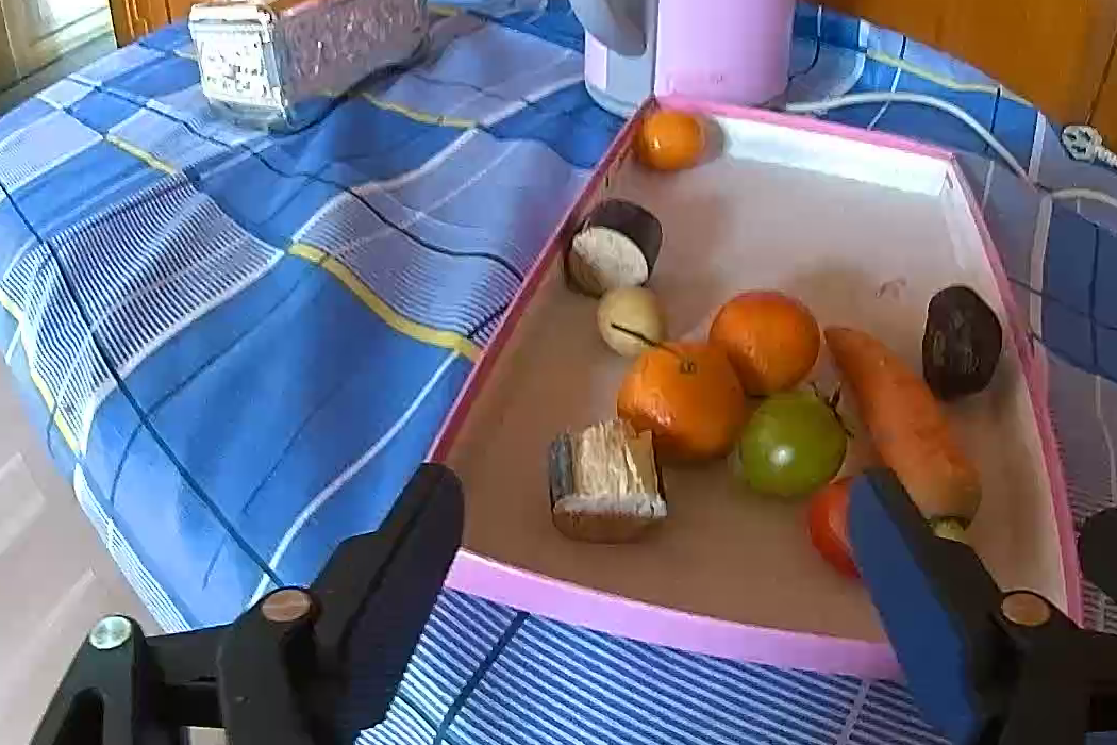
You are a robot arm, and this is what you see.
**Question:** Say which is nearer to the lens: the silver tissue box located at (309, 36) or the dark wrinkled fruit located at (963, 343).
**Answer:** the dark wrinkled fruit

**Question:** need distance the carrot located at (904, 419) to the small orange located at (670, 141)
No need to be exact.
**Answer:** 203 millimetres

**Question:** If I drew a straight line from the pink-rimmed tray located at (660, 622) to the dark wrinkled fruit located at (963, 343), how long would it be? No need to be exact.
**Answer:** 148 millimetres

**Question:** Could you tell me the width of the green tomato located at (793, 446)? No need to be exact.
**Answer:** 34 millimetres

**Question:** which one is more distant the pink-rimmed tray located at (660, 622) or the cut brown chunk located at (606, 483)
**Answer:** the cut brown chunk

